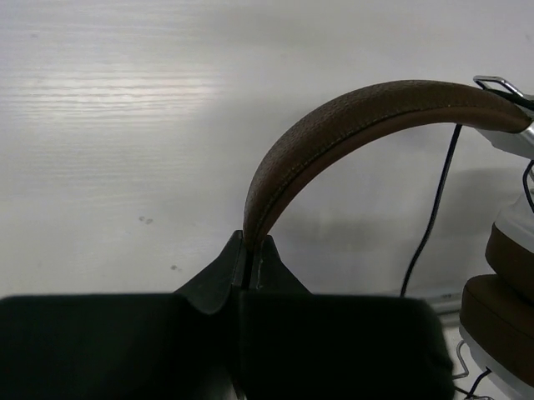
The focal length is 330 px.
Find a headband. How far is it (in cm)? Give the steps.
Location: (334, 126)
Edge pixels: (247, 194), (483, 90)
Size in pixels = √((483 - 247)² + (194 - 90)²) = 258 px
Real size ≈ 9.1 cm
Depth = focal length · real size / size in pixels = 330 · 9.1 / 258 = 11.6 cm
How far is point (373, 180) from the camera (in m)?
0.25
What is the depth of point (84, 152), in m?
0.21
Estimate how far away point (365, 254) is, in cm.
26.3
